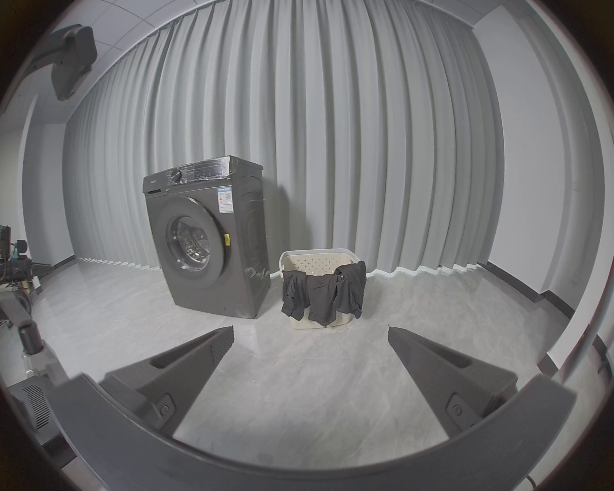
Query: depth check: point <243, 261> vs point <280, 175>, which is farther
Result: Point <280, 175> is more distant.
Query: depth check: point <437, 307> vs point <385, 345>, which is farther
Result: Point <437, 307> is more distant.
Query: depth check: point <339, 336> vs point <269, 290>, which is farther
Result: Point <269, 290> is more distant.
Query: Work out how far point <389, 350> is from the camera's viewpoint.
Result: Point <389, 350> sits about 64.8 centimetres away.
